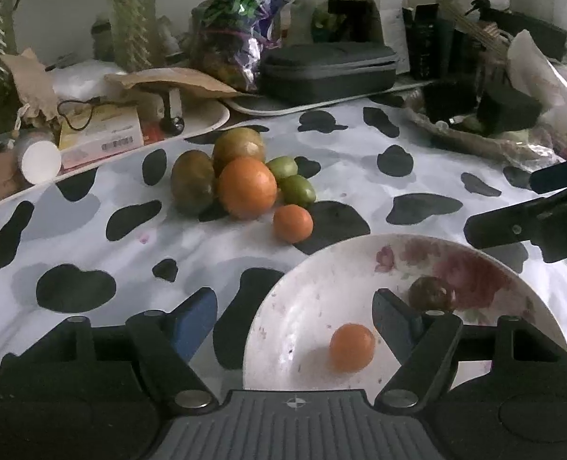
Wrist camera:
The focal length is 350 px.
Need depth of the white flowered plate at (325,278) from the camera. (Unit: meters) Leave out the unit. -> 0.233
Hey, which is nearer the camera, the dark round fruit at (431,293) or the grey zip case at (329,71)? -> dark round fruit
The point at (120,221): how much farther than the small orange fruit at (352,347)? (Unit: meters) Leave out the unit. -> 0.110
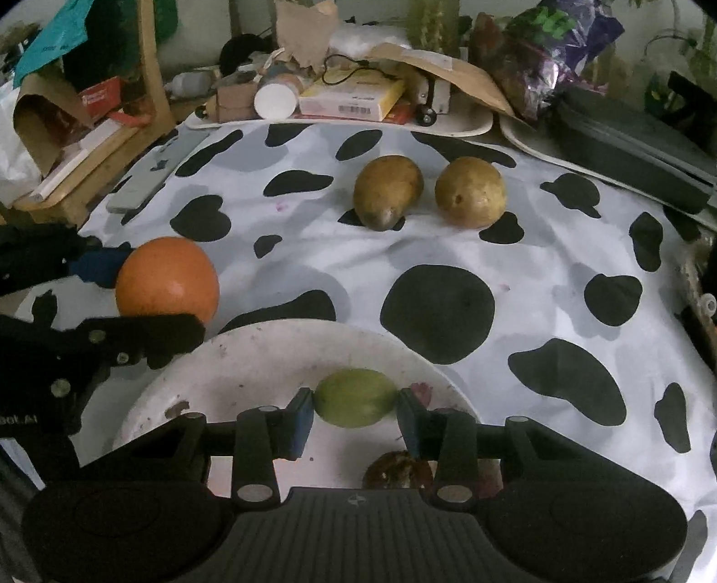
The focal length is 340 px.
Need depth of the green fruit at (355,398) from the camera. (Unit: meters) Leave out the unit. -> 0.136
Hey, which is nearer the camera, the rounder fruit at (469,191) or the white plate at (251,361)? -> white plate
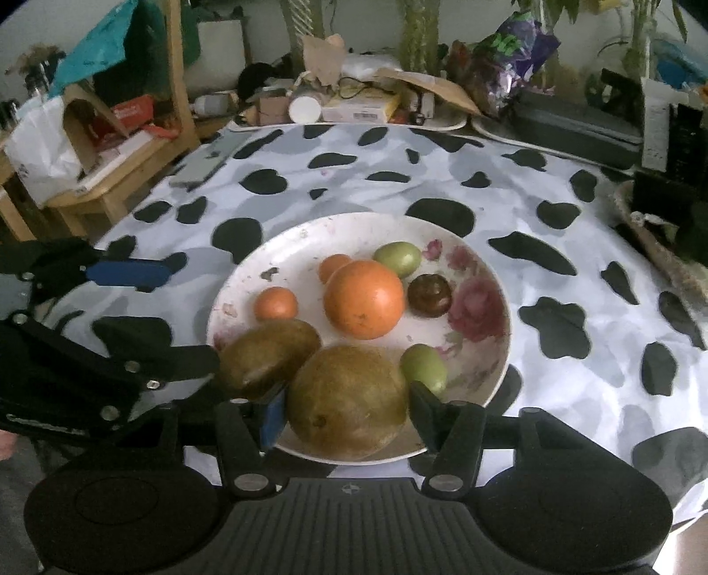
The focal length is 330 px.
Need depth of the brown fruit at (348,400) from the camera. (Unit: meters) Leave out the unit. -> 0.112
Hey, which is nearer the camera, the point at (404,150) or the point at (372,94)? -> point at (404,150)
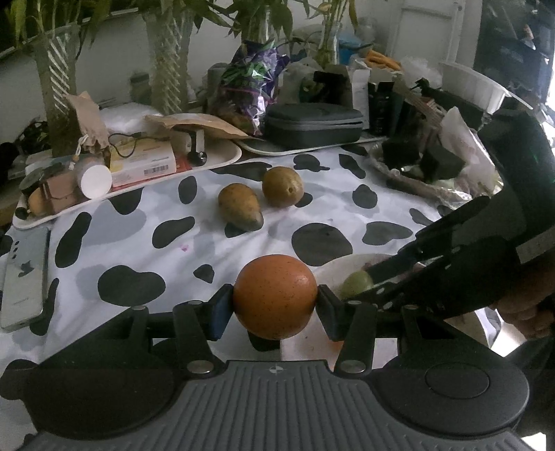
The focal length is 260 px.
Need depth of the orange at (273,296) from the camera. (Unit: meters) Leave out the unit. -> 0.126
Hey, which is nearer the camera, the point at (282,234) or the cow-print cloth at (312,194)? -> point at (282,234)
